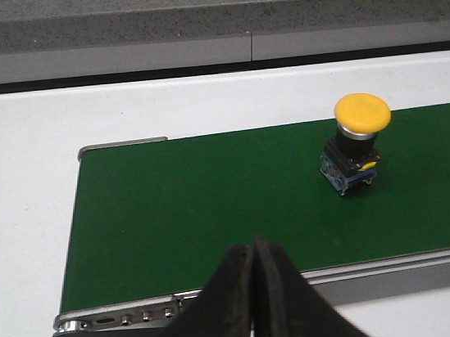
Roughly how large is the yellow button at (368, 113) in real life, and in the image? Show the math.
Physical size ~ 3.5 cm
Edge pixels: (335, 113), (390, 113)
Size in pixels = 390 - 335 = 55 px
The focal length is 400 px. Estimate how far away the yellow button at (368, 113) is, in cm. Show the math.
Distance = focal length * physical size / size in pixels = 400 * 3.5 / 55 = 25.5 cm
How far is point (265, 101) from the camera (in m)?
0.502
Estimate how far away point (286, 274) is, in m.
0.096
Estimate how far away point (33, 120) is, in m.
0.487
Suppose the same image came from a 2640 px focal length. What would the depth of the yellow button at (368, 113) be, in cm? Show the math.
Distance = focal length * physical size / size in pixels = 2640 * 3.5 / 55 = 168.0 cm
